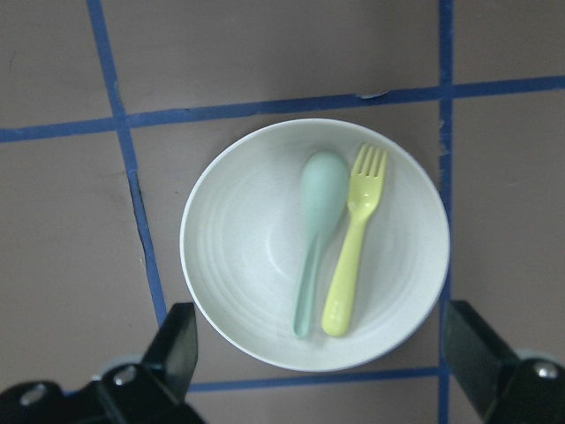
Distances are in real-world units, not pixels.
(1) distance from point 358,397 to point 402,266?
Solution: 135mm
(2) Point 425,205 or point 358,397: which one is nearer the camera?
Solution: Point 425,205
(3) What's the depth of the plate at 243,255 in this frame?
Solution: 335mm
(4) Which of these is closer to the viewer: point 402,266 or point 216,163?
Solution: Point 216,163
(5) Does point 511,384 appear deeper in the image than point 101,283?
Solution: No
